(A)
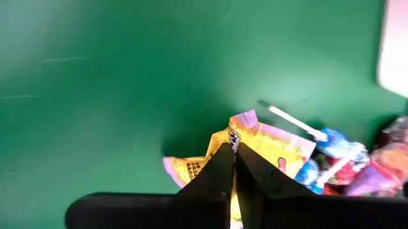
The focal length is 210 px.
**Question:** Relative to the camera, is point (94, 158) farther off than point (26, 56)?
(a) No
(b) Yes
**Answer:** b

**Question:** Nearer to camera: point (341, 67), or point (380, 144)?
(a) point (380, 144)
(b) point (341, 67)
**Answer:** b

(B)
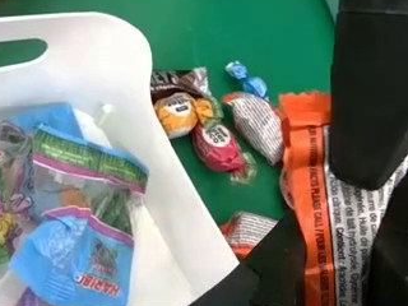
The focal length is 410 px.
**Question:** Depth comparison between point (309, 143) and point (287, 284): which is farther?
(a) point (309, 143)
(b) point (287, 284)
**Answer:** a

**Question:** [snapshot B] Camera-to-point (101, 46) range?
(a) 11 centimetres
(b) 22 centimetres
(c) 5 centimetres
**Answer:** b

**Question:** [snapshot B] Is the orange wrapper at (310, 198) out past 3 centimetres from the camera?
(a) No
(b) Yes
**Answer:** b

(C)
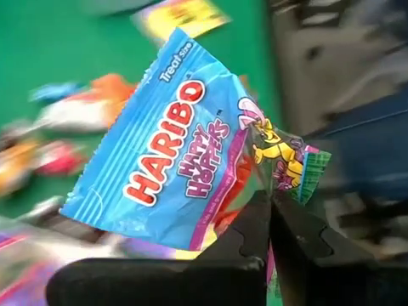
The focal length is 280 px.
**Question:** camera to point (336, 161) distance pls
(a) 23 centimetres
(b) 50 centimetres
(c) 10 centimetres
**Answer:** b

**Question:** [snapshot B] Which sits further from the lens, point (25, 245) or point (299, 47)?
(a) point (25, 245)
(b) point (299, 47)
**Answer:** b

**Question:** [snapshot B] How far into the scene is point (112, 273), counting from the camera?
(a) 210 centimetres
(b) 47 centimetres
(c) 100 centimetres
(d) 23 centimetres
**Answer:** d

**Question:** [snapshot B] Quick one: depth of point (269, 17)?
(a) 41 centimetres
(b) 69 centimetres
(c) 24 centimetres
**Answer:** a

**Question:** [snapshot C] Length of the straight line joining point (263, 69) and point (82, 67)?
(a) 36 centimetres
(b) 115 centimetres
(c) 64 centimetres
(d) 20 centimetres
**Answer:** d

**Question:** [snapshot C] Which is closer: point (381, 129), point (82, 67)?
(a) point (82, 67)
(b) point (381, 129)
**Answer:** a

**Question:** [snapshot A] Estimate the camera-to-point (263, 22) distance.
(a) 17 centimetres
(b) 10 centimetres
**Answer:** b

